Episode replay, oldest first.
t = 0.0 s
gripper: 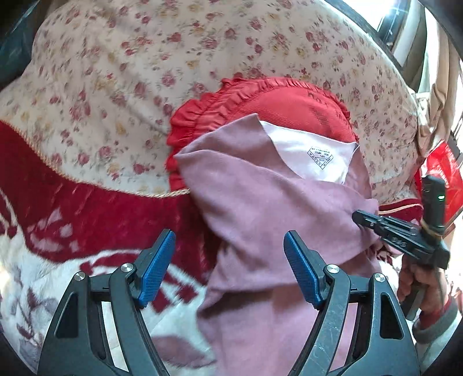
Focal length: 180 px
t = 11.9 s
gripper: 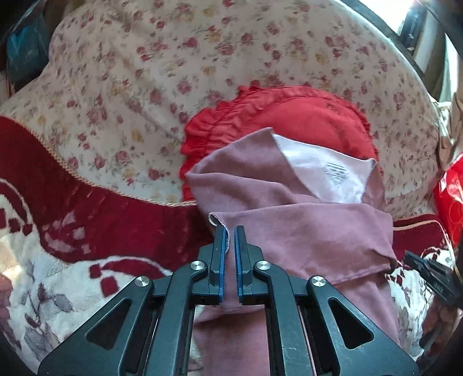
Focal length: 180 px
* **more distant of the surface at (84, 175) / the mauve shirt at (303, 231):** The surface at (84, 175).
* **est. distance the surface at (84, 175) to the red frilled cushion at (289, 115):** 34.8 cm.
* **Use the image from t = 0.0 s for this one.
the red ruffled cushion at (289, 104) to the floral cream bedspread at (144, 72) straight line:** 26.3 cm.
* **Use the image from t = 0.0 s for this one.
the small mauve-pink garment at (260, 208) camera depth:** 16.3 cm.
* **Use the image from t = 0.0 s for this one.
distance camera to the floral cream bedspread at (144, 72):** 25.0 cm.
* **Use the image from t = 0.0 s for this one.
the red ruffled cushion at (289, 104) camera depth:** 23.3 cm.
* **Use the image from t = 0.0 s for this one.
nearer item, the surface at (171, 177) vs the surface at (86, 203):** The surface at (86, 203).
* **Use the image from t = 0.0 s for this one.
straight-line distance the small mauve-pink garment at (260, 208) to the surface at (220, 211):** 3.8 cm.
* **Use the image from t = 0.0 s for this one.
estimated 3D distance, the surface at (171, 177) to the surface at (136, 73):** 21.4 cm.
